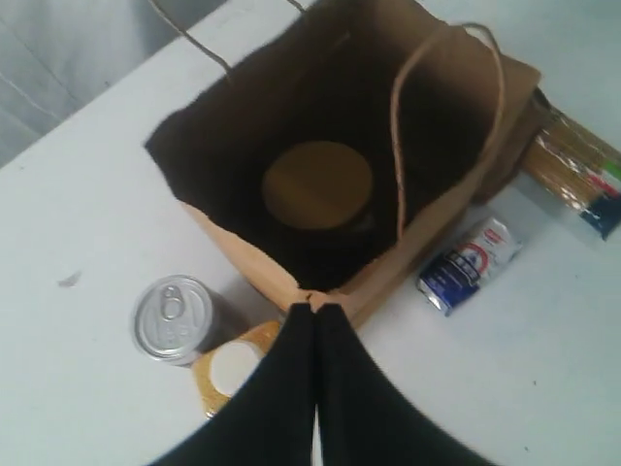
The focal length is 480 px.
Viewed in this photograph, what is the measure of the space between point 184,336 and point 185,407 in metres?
0.135

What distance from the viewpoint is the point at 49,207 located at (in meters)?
0.626

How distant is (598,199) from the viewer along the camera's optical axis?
505 millimetres

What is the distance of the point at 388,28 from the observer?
0.377 metres

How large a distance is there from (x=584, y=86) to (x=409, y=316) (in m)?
0.352

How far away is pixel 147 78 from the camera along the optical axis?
0.698 m

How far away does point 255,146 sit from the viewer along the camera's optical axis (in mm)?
418

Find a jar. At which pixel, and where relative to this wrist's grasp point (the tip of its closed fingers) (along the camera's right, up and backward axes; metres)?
(317, 184), offset (0.005, 0.054, -0.274)

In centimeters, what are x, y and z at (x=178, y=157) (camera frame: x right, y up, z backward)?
(-9.1, 3.7, -33.1)

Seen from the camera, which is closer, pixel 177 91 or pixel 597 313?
pixel 597 313

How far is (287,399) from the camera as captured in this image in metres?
0.076

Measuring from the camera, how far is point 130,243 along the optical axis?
1.928 feet

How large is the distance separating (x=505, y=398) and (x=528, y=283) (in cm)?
11.8

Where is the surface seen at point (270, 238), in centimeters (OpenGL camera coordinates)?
(-3.4, -2.3, -42.1)

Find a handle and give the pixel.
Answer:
(394, 127)

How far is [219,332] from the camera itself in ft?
1.398

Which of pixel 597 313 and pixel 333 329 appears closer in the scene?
pixel 333 329

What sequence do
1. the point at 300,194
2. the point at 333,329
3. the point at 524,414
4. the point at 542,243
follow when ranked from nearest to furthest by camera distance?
the point at 333,329 → the point at 300,194 → the point at 524,414 → the point at 542,243

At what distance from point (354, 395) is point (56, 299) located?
0.585 metres
